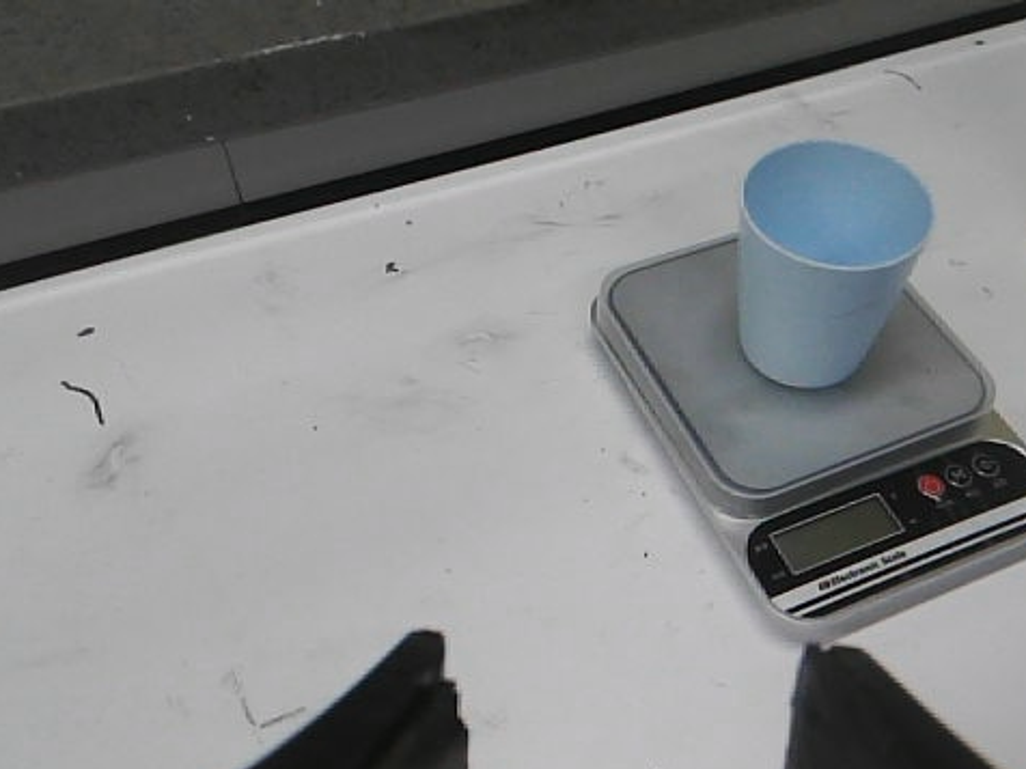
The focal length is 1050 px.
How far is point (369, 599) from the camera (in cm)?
43.1
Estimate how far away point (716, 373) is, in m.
0.464
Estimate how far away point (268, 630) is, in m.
0.421
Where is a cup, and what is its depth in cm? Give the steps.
Position in the image: (833, 214)
Endpoints: (761, 372), (864, 146)
Apparent span = sqrt((864 - 761)^2 + (372 - 146)^2) = 248 px
Physical span ≈ 10.0 cm
Distance = focal length * physical span / apparent span = 1050 * 10.0 / 248 = 42.3 cm
